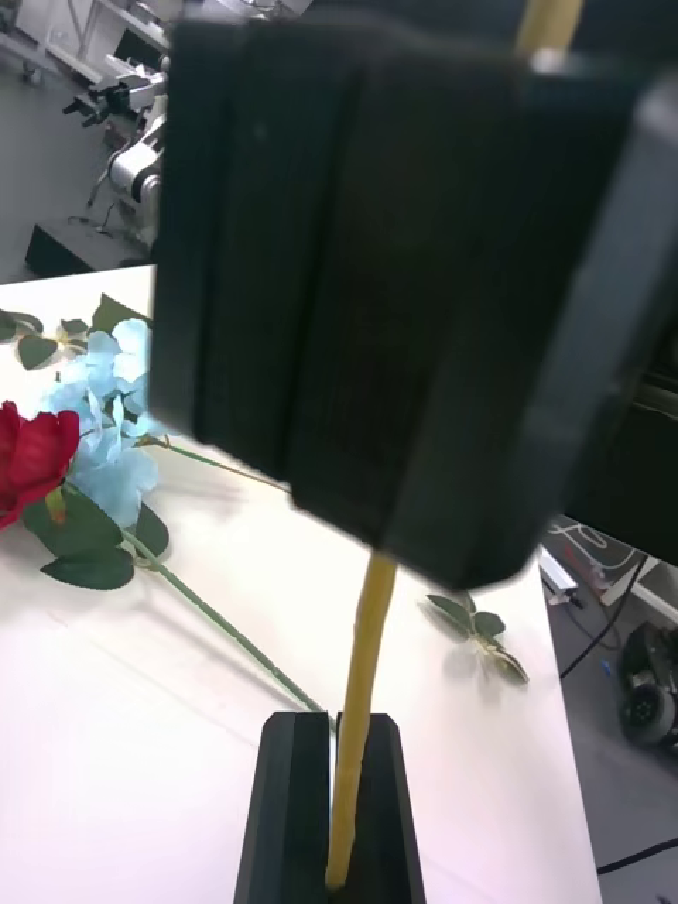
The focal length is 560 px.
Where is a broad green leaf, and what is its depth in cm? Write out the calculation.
Position in the image: (95, 569)
Endpoints: (43, 569), (133, 569)
Size in pixels = 133 − 43 = 90 px
Actual size ≈ 5.7 cm
Distance = focal length × actual size / size in pixels = 560 × 5.7 / 90 = 35.5 cm
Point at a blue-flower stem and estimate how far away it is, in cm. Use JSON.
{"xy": [137, 544], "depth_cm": 37.5}
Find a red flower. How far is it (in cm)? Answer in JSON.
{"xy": [34, 459], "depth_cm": 32.3}
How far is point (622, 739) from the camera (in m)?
1.917
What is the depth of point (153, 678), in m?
0.335
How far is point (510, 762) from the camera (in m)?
0.442
